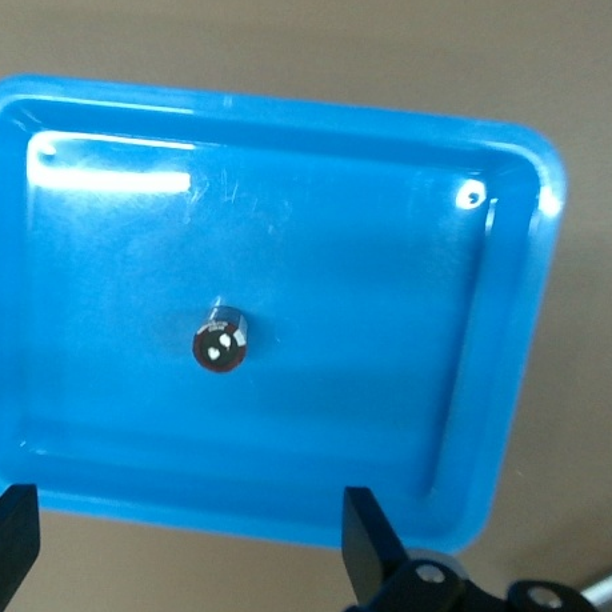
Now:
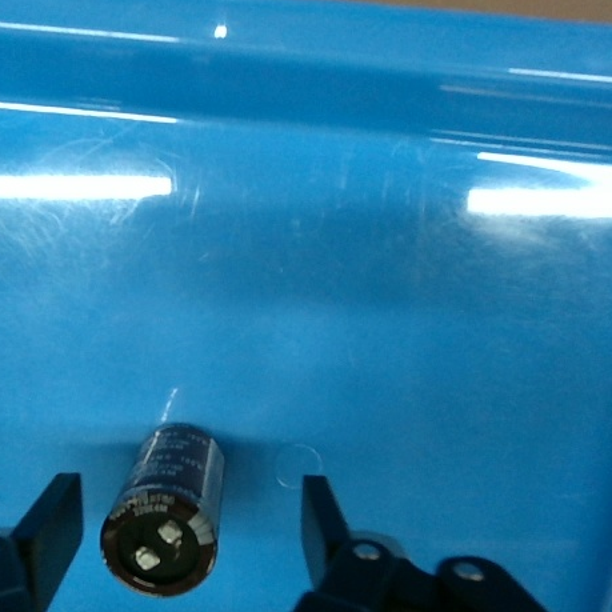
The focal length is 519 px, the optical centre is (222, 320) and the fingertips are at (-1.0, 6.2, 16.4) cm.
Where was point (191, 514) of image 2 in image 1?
[235, 329]
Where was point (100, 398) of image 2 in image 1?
[183, 292]
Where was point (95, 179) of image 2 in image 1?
[184, 176]
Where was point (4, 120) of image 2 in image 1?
[139, 148]
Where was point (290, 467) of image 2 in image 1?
[282, 330]
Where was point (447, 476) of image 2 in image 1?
[361, 324]
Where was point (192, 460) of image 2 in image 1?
[234, 315]
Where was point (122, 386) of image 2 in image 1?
[195, 287]
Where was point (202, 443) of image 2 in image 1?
[237, 312]
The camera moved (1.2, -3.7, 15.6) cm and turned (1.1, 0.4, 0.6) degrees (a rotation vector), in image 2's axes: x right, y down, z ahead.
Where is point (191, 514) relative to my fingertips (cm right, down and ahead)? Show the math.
Match in image 1: (235, 329)
Lens distortion: small
With the camera's turn undone = (235, 329) rotated by (-1.1, -0.4, -0.6) degrees = (232, 339)
Parallax in y = 339 − 514 = -175 px
Pixels from centre = 339 − 320 = 19 px
Depth = (focal length × move down − pixels from centre × move ahead) / parallax = (519 × (-3.7) − 19 × 15.6) / (-175) = (-1920.3 − 296.4) / (-175) = -2216.7 / (-175) = 12.7 cm
Right of the camera = (x − centre x) × depth / focal length = (191 − 222) × 12.7 / 519 = -0.8 cm
Down from the camera = (y − centre y) × depth / focal length = (514 − 320) × 12.7 / 519 = 4.7 cm
From the fingertips = (right, down, depth) − fingertips = (-0.8, 4.7, 12.7) − (-1.0, 6.2, 16.4) = (0.2, -1.5, -3.7) cm
Is that point where the fingertips would close? maybe
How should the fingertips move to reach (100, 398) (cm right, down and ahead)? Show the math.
Match in image 1: (183, 292)
Lens distortion: small
With the camera's turn undone = (183, 292) rotated by (-1.1, -0.4, -0.6) degrees = (179, 302)
Parallax in y = 302 − 398 = -96 px
Pixels from centre = 302 − 320 = -18 px
Depth = (focal length × move down − pixels from centre × move ahead) / parallax = (519 × (-3.7) − (-18) × 15.6) / (-96) = (-1920.3 − (-280.8)) / (-96) = -1639.5 / (-96) = 17.1 cm
Right of the camera = (x − centre x) × depth / focal length = (100 − 222) × 17.1 / 519 = -4.0 cm
Down from the camera = (y − centre y) × depth / focal length = (398 − 320) × 17.1 / 519 = 2.6 cm
From the fingertips = (right, down, depth) − fingertips = (-4.0, 2.6, 17.1) − (-1.0, 6.2, 16.4) = (-3.0, -3.6, 0.7) cm
Is that point where the fingertips would close? no
